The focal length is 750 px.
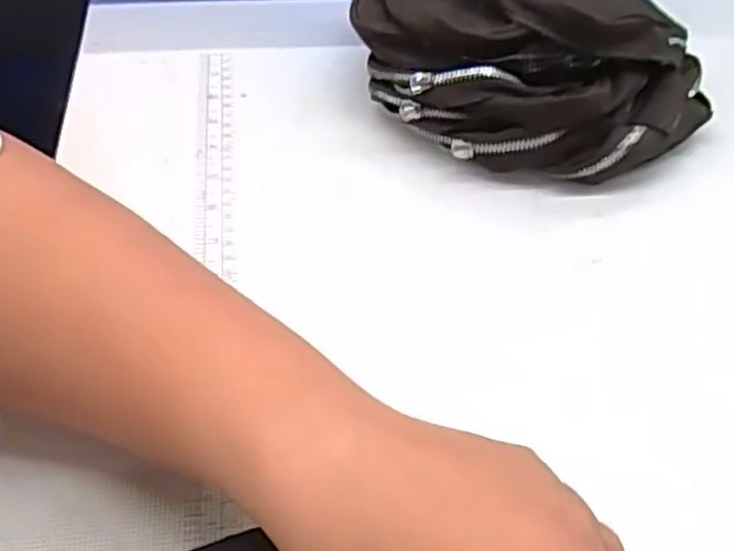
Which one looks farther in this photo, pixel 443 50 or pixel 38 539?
pixel 443 50

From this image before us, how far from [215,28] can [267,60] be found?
8.3cm

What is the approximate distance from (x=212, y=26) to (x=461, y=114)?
237 mm

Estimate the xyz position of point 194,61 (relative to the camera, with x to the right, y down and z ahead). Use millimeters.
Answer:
(-113, -140, 491)

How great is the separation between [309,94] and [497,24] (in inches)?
4.74

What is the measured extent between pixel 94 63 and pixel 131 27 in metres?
0.075

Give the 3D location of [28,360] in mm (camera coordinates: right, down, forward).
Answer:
(-125, 31, 277)

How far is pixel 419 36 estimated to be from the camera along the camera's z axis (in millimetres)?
423

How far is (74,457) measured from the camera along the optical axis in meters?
0.301

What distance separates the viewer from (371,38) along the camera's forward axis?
0.434 meters

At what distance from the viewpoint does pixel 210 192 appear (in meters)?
0.409

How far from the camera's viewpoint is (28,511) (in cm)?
28.7

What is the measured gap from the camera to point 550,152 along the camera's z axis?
406mm

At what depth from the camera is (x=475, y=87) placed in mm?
413

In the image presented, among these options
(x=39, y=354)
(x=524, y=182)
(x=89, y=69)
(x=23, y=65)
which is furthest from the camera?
(x=23, y=65)

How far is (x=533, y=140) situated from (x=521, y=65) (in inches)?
2.06

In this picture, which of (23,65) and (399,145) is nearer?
(399,145)

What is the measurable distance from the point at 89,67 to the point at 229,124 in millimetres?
118

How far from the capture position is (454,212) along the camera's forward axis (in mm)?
419

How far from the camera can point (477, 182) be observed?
1.378ft

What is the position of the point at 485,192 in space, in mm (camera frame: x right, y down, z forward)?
(66, -46, 420)

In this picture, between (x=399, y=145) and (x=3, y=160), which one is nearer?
(x=3, y=160)

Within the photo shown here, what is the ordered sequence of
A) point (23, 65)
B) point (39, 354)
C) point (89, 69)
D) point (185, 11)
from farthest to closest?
point (23, 65)
point (185, 11)
point (89, 69)
point (39, 354)
